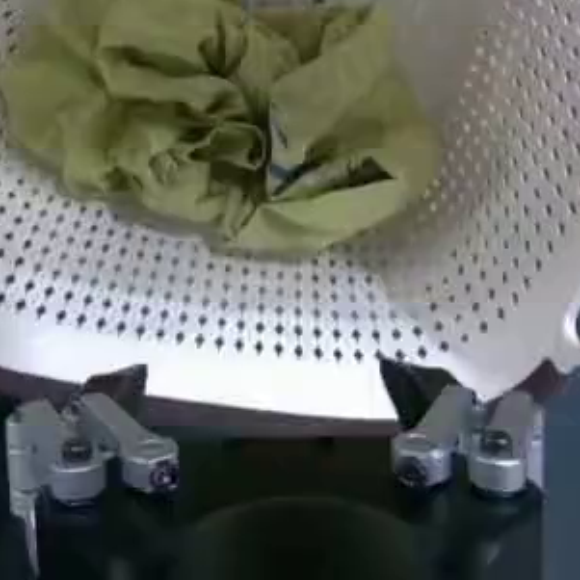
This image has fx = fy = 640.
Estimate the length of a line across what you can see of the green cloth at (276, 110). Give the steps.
True span ≈ 32.4 cm
Opposite edges: (34, 28), (436, 165)
Span in pixels = √((436 − 34)² + (165 − 28)²) = 425 px
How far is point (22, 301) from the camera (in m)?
0.416
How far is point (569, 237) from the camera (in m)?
0.363
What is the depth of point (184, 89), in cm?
43.6
